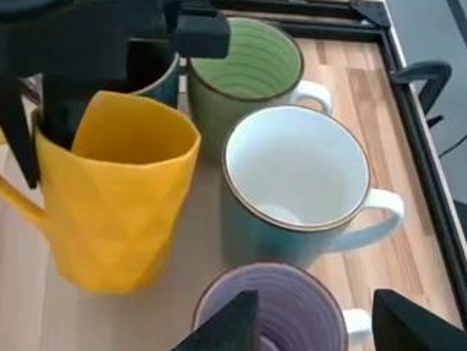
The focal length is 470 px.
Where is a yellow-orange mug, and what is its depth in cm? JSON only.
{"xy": [116, 188], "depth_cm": 23.3}
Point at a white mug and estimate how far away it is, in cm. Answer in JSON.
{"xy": [296, 174], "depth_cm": 28.8}
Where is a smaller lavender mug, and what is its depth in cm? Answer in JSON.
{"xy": [270, 324], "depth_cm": 28.8}
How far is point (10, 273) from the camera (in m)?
0.484
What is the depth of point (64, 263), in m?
0.283
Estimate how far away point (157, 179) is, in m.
0.238
